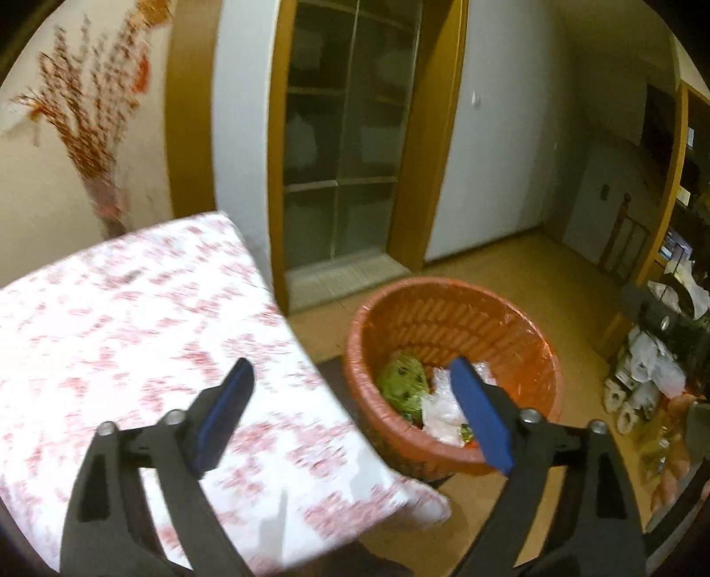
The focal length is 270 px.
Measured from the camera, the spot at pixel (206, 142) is 27.1 in away.
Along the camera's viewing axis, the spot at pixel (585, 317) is 64.5 in out.
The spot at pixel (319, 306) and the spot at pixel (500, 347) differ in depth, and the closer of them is the spot at pixel (500, 347).
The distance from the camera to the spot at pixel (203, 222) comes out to 18.7 in.
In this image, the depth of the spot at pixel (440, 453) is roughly 7.5 in.
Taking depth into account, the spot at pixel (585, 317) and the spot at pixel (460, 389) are 95.9 in apart.
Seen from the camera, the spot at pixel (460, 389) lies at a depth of 3.9 in.
